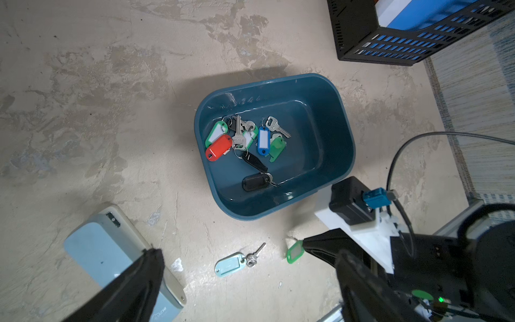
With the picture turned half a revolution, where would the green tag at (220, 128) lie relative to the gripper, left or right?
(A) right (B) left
(A) right
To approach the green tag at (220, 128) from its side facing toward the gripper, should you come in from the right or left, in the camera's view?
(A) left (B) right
(B) right
